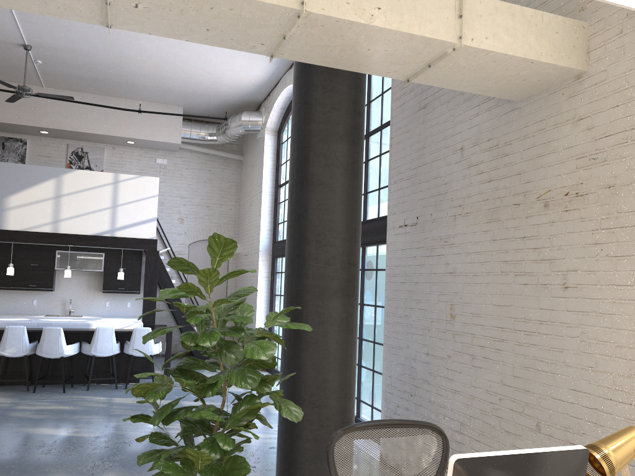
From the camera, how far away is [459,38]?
292 centimetres

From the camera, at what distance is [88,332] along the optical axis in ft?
27.4

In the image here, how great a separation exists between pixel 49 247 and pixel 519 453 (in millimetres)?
11053

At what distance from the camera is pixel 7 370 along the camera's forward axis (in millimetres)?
8315

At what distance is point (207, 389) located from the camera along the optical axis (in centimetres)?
146

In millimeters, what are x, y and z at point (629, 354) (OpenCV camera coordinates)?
(1609, 557, 2840)

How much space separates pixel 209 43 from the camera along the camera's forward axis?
10.00 feet

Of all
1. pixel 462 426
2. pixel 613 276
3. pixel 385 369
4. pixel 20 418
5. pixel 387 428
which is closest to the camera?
pixel 387 428

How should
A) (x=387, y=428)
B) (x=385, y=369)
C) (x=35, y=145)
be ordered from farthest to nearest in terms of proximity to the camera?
1. (x=35, y=145)
2. (x=385, y=369)
3. (x=387, y=428)

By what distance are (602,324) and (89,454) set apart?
4620 mm

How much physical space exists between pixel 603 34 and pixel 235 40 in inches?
81.6

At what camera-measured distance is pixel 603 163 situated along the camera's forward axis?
307 cm

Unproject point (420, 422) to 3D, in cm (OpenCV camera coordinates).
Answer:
(46, 80, 249)

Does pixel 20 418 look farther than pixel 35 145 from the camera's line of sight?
No

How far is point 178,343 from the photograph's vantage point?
12354 millimetres

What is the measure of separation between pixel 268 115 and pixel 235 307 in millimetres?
9504

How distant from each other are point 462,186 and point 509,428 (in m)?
1.82

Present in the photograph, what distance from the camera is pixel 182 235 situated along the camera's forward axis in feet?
41.1

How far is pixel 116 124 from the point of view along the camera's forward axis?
11375 mm

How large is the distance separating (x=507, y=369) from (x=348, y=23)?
96.5 inches

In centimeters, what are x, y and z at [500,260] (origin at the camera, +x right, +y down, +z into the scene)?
(128, 10, 386)

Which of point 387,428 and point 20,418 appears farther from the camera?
point 20,418
